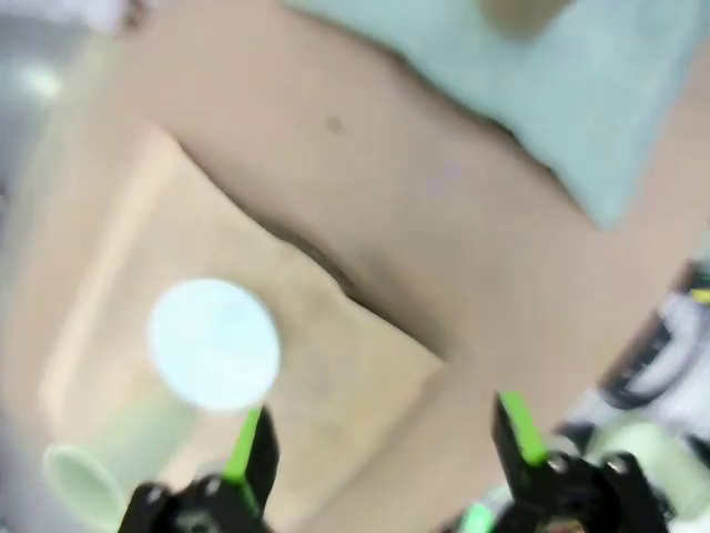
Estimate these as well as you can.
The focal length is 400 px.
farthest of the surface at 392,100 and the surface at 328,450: The surface at 328,450.
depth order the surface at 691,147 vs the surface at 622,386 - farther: The surface at 622,386.
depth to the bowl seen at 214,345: 31.9 cm.
